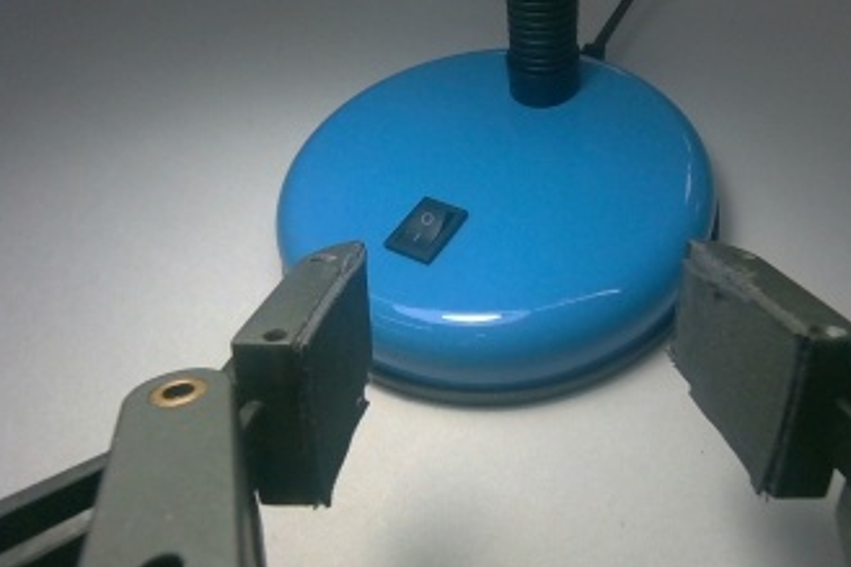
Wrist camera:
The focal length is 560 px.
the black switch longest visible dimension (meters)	0.020
